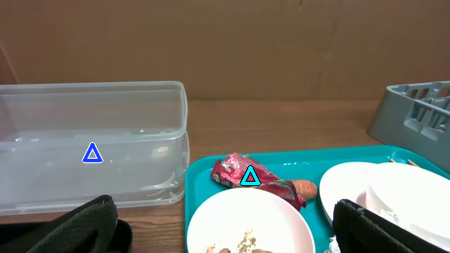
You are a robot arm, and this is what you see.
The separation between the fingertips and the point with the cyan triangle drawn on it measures 0.224 m.
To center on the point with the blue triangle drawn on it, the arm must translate left.
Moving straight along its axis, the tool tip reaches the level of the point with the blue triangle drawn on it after 0.149 m.
